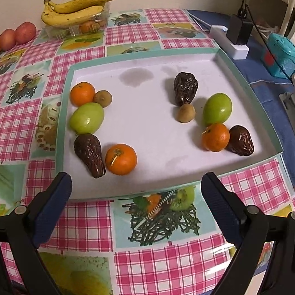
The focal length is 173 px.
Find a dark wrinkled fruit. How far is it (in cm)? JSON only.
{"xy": [90, 154], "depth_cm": 18.7}
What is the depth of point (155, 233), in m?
0.16
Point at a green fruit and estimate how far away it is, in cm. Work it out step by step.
Position in the image: (87, 118)
Endpoints: (75, 131), (101, 105)
Size in the image = sqrt((101 - 75)^2 + (131 - 105)^2) = 37 px
True size ≈ 4.7 cm
Depth = focal length * true size / size in the image = 173 * 4.7 / 37 = 22.0 cm
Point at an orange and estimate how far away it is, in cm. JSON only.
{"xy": [82, 93], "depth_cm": 23.5}
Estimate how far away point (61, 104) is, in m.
0.23
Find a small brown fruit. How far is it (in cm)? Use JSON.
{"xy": [103, 98], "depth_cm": 23.7}
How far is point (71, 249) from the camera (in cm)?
14.8
